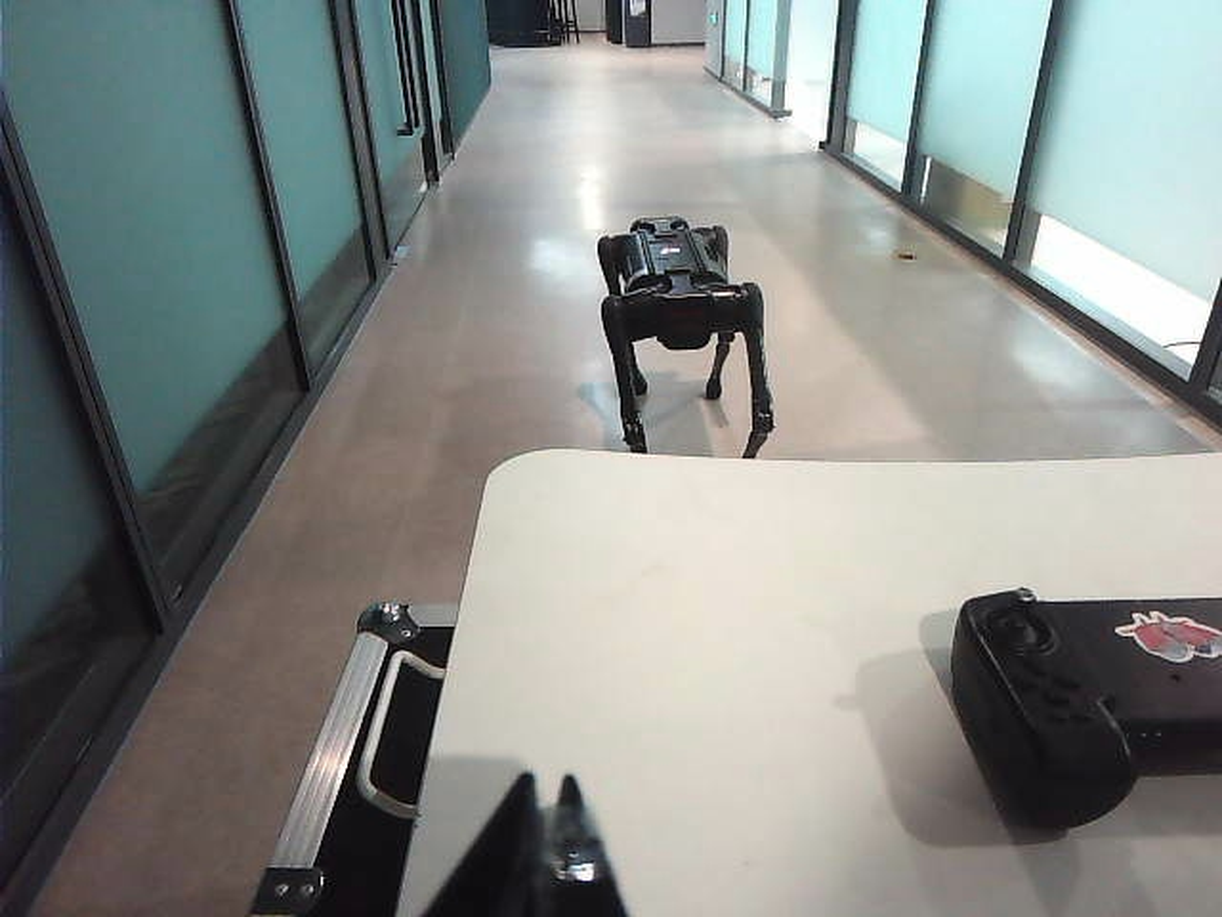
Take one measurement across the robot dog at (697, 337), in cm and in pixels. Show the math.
Real size ≈ 31.0 cm
Endpoints: (610, 346), (762, 331)
Size in pixels = sqrt((762 - 610)^2 + (346 - 331)^2) = 153 px
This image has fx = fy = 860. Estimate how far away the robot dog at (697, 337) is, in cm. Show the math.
Distance from the camera = focal length * real size / size in pixels = 860 * 31.0 / 153 = 174.2 cm
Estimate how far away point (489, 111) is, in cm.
632.1
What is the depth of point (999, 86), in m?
3.369
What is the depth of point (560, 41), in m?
7.973
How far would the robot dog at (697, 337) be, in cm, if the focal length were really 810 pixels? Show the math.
Distance from the camera = focal length * real size / size in pixels = 810 * 31.0 / 153 = 164.1 cm
